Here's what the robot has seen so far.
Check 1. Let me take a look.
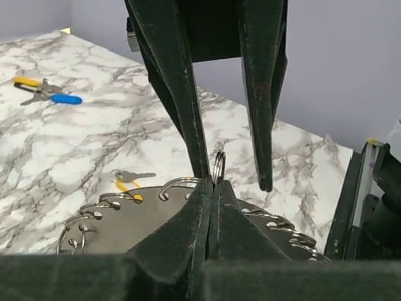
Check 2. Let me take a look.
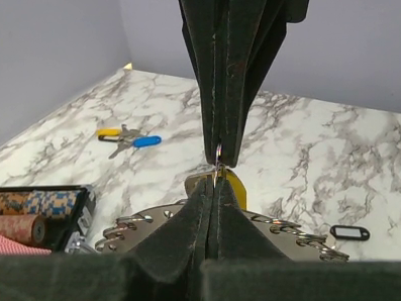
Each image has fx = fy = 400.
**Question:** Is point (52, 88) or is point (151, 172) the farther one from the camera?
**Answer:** point (52, 88)

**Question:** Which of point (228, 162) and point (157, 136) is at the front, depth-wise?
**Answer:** point (228, 162)

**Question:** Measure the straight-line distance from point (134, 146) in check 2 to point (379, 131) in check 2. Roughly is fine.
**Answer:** about 0.42 m

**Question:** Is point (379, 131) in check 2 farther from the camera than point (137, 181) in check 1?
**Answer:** yes

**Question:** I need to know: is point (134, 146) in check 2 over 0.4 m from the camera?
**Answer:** yes

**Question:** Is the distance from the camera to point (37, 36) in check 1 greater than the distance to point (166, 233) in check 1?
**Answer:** yes

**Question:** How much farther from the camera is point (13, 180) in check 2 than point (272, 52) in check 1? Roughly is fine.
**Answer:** 0.49 m

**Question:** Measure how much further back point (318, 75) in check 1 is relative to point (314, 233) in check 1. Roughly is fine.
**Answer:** about 0.25 m

